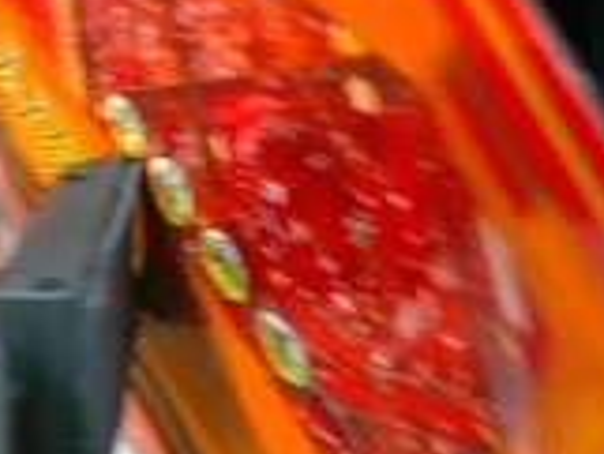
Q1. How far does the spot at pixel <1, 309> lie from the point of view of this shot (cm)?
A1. 7.6 cm.

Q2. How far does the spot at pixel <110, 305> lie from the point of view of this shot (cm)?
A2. 8.5 cm.

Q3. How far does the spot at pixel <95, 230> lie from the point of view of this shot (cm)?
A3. 8.8 cm.

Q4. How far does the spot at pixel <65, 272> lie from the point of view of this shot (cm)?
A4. 8.0 cm.

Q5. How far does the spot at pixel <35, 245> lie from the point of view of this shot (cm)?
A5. 8.6 cm.

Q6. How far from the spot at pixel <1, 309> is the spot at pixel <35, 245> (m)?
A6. 0.012 m.

